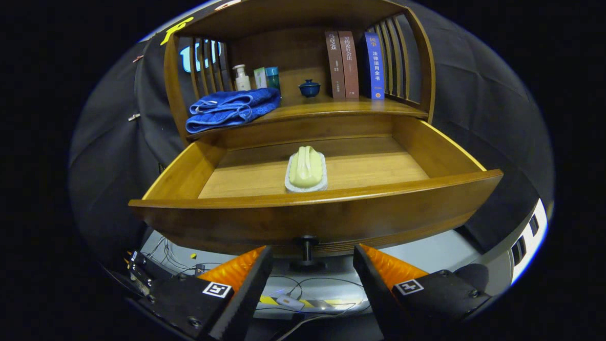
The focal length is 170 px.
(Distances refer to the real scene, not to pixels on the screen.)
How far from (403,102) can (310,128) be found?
0.26 metres

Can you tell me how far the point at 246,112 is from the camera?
0.27m

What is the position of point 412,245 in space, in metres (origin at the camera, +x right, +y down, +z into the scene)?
(0.568, 0.443, 0.655)

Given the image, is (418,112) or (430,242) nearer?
(418,112)

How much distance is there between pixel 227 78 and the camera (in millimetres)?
477

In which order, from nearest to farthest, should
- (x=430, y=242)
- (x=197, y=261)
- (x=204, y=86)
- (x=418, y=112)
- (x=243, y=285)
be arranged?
(x=243, y=285) < (x=418, y=112) < (x=204, y=86) < (x=430, y=242) < (x=197, y=261)

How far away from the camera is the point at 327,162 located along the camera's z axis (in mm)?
346

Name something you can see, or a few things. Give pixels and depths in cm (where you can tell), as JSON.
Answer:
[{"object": "pale green soap-like bar", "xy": [306, 166], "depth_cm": 28.0}, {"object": "wooden drawer", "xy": [314, 212]}, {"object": "folded blue towel", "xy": [232, 108], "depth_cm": 27.8}, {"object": "cabinet", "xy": [299, 67], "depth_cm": 49.6}, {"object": "dark knob", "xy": [308, 247]}, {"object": "countertop", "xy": [340, 110], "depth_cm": 28.5}]

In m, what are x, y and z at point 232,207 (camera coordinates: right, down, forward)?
(-0.057, 0.033, 0.124)

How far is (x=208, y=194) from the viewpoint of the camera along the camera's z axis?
31.4 centimetres

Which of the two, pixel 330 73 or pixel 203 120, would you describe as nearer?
pixel 203 120

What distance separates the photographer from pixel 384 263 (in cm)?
9.2

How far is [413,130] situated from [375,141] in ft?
0.37

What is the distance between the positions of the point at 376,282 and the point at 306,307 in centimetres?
75.6

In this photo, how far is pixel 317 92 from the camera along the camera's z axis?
470 mm

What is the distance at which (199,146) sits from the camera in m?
0.33

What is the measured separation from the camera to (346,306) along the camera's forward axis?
18.25 inches

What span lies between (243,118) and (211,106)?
0.10 metres
